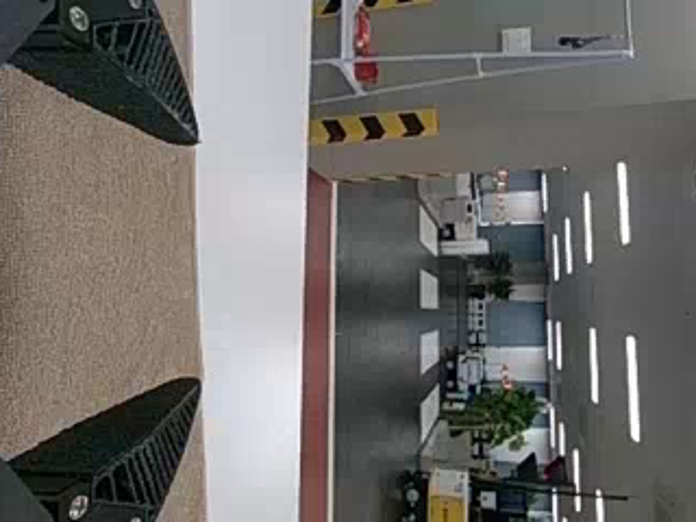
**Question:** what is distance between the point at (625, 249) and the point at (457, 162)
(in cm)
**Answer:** Roughly 442.3 cm.

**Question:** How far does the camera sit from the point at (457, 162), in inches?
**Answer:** Roughly 102.2 in from the viewpoint.

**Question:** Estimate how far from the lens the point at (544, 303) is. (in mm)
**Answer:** Around 10745 mm.

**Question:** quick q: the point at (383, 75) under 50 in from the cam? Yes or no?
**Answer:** No.

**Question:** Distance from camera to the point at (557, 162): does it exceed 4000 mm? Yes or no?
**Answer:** No.

